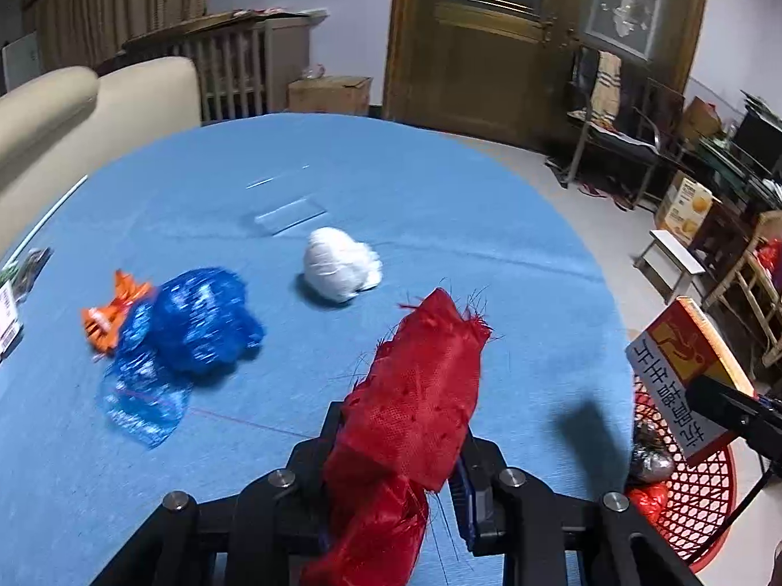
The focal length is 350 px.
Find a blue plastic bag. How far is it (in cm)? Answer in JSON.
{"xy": [186, 336], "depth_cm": 19.1}
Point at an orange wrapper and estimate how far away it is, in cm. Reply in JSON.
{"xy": [112, 319], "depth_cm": 22.6}
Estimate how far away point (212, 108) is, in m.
1.72
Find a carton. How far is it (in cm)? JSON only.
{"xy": [679, 370], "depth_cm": 12.9}
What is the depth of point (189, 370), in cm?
21.7
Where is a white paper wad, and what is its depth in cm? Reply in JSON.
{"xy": [341, 267], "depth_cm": 26.0}
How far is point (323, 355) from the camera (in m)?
0.25
